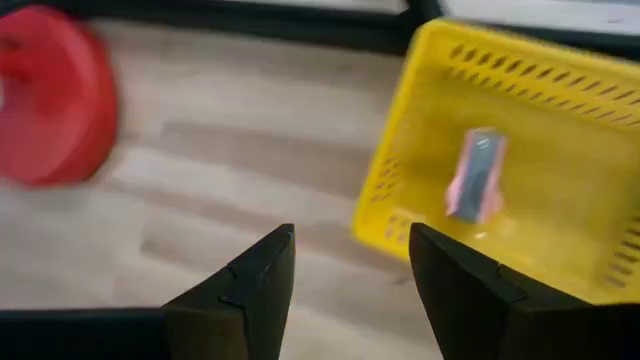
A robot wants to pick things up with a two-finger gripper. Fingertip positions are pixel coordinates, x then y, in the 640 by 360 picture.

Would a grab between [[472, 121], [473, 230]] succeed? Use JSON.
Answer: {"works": true}

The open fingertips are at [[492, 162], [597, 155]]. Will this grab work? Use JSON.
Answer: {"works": false, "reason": "finger_hits_object"}

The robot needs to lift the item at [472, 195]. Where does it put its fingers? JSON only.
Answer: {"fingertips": [[425, 176], [517, 176]]}

